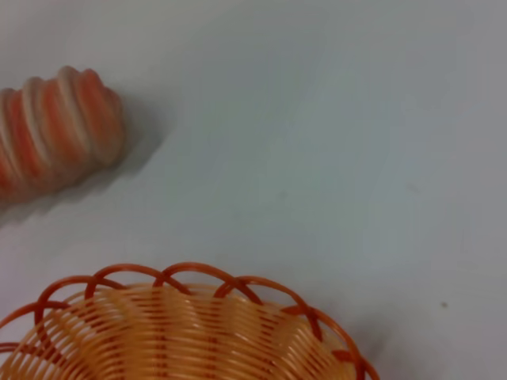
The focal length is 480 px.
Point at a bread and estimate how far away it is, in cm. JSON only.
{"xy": [56, 127], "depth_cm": 24.9}
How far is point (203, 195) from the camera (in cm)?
25.9
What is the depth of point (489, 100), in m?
0.25
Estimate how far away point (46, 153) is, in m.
0.25
